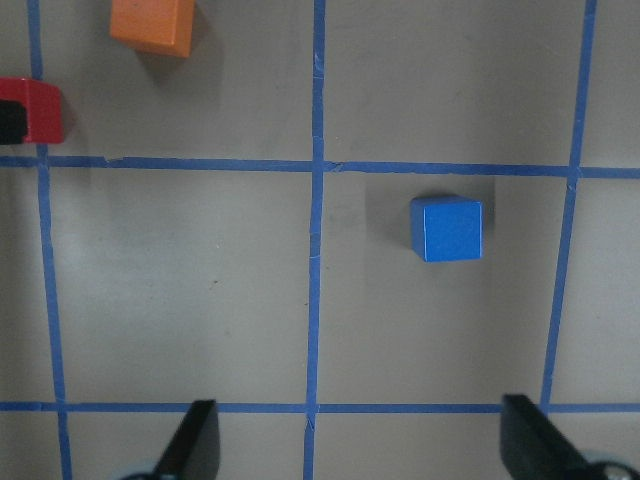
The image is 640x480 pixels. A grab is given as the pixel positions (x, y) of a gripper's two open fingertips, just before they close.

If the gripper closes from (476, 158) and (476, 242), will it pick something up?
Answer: No

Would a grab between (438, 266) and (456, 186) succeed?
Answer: Yes

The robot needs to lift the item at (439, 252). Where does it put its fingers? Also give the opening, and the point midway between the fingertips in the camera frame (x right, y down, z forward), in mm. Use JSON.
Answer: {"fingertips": [[412, 259], [474, 194]], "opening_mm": 79, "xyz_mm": [108, -11, 416]}

